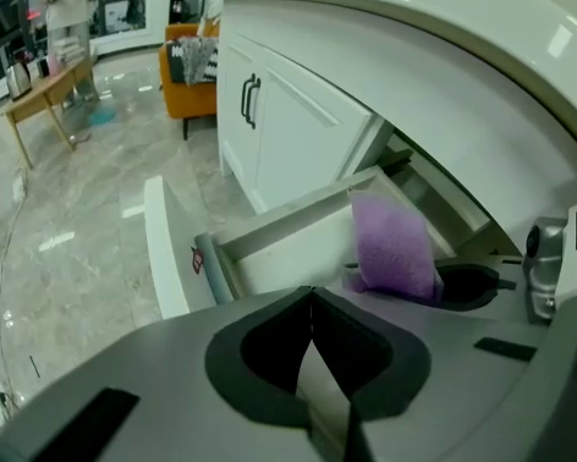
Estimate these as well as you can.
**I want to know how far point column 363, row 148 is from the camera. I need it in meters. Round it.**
Approx. 0.20 m

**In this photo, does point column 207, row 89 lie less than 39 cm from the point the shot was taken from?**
No

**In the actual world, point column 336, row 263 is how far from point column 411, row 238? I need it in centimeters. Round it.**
Approx. 12 cm

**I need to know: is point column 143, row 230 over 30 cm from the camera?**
Yes

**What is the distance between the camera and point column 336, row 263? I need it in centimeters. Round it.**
Approx. 22 cm

